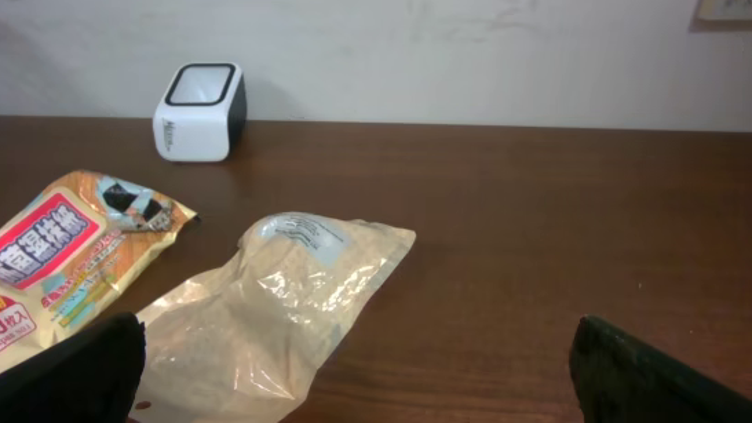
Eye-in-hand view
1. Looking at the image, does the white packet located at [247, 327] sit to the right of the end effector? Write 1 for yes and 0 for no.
0
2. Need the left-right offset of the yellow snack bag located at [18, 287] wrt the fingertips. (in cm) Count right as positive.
-23.0
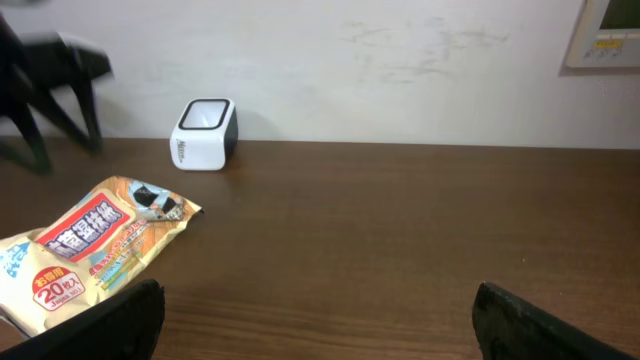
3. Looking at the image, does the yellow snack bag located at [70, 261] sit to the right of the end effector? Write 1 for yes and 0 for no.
0
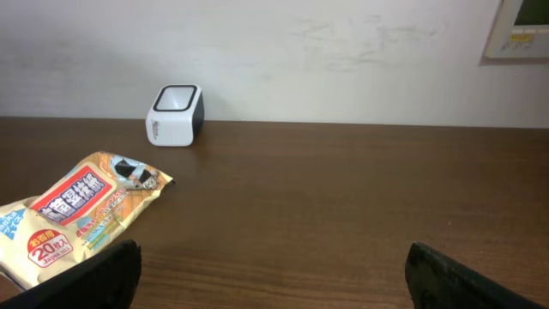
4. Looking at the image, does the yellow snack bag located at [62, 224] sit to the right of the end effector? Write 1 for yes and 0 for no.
0
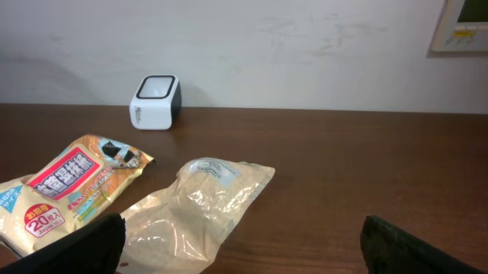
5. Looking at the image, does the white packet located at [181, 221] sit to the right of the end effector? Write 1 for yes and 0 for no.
0
